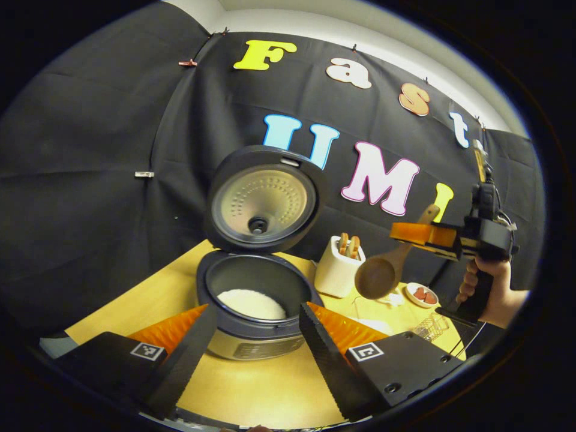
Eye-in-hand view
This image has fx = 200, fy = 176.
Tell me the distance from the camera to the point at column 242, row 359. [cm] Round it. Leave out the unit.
23

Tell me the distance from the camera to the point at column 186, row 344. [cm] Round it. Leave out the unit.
7

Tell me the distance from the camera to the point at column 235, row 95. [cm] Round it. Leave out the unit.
71

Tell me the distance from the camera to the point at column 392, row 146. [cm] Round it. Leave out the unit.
74

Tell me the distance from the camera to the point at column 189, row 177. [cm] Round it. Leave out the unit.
78

